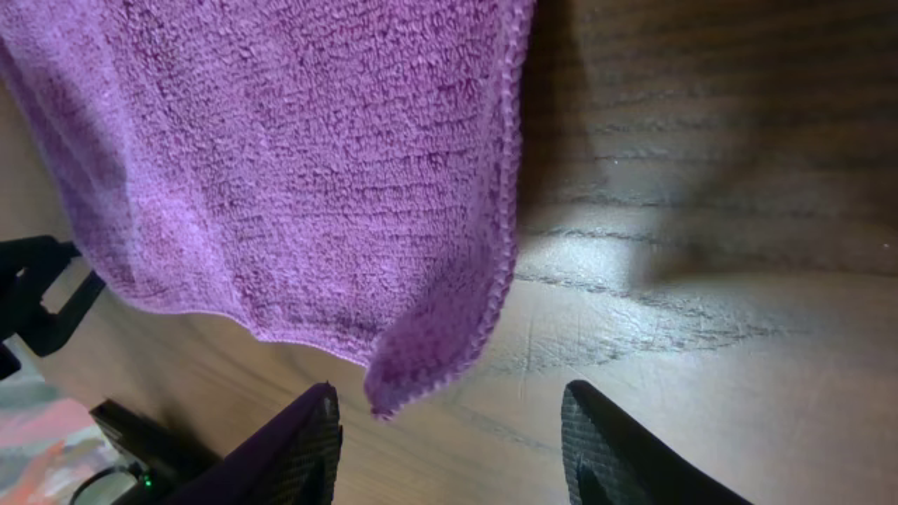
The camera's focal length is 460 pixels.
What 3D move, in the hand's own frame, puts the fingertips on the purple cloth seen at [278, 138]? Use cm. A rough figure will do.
Left: 5 cm, then up: 4 cm, then forward: 7 cm

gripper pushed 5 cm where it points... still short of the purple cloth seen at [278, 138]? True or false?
True

